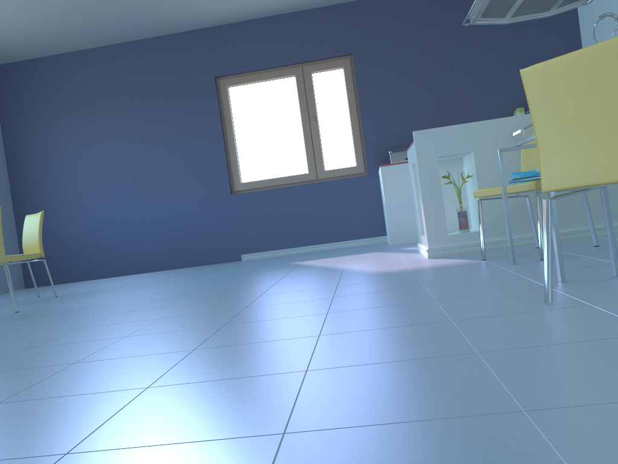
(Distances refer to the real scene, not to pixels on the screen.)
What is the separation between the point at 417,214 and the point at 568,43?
2.94m

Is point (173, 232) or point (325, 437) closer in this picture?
point (325, 437)

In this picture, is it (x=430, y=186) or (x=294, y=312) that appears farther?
(x=430, y=186)

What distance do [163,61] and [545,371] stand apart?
553 cm

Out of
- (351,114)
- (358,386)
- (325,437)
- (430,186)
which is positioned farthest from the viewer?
(351,114)

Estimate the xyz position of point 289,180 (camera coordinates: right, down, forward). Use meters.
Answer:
(-0.20, -0.54, 5.69)

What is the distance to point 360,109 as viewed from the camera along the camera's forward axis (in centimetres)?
554

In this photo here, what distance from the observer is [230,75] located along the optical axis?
18.7ft

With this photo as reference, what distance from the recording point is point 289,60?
5596 millimetres

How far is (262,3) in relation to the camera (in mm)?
5263

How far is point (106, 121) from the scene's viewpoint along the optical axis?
5.83 meters

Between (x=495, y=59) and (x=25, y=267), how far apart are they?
5.52 m

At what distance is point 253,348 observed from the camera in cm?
154

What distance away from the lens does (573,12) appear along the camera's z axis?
5287mm

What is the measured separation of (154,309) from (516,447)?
225 cm

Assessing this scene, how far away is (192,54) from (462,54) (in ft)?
9.21

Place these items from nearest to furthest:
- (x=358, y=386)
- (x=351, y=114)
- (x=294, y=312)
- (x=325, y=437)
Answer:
(x=325, y=437) → (x=358, y=386) → (x=294, y=312) → (x=351, y=114)

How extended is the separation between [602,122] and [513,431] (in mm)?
996

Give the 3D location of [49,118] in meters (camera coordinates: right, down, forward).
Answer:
(-2.85, -1.25, 5.89)

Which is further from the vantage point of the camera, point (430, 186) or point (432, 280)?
point (430, 186)

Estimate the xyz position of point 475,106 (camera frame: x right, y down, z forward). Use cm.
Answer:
(169, -127, 542)

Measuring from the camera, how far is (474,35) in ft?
17.7

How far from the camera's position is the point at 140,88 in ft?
18.9
